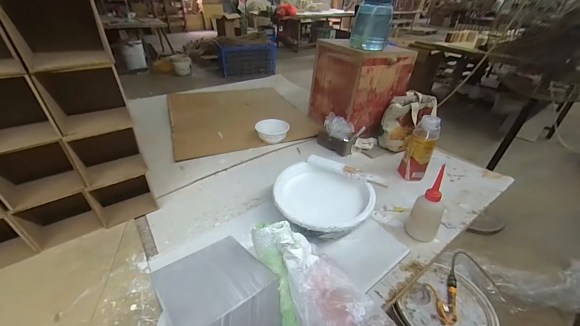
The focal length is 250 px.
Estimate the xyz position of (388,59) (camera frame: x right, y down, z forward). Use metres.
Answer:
(0.311, -0.327, 0.783)

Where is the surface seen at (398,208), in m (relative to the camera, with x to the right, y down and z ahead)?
(0.278, 0.118, 0.635)

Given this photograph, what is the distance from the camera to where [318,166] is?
61.7cm

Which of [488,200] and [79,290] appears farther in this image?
[488,200]

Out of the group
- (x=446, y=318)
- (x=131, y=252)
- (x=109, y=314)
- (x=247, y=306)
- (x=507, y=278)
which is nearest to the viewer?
(x=247, y=306)

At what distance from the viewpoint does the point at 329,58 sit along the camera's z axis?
2.831ft

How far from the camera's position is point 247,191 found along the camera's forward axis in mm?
684

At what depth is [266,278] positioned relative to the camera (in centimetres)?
27.3

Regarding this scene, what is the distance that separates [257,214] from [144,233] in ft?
0.821

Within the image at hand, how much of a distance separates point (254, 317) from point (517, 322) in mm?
1236

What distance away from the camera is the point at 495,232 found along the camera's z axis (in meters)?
1.372

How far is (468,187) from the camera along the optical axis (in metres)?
0.716

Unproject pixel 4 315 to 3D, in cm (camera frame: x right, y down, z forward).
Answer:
(-46.4, 24.8, 40.2)

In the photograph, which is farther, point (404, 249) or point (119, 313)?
point (404, 249)

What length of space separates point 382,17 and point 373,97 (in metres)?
0.236

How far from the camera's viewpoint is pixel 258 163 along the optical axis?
2.510 ft

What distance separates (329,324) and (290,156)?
0.573m

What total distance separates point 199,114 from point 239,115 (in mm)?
168

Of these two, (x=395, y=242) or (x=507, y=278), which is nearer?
(x=395, y=242)

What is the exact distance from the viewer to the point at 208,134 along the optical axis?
890 millimetres

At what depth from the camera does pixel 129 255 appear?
0.496 metres

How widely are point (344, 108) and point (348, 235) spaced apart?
476 mm

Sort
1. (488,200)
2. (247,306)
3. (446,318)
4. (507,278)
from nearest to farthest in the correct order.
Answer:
(247,306) → (488,200) → (446,318) → (507,278)
